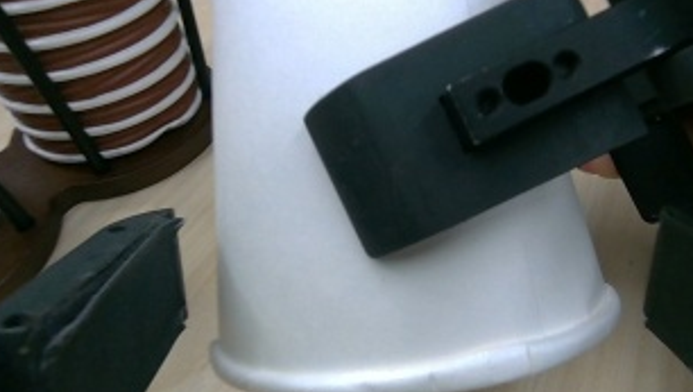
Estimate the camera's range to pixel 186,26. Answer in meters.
Approx. 0.233m.
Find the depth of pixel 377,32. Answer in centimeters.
Approx. 7.4cm.
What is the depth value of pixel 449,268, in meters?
Approx. 0.063m.
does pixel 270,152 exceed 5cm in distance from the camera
Yes.
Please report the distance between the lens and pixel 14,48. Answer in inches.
Approx. 7.1in.
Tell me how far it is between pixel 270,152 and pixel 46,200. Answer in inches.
Approx. 7.5in.
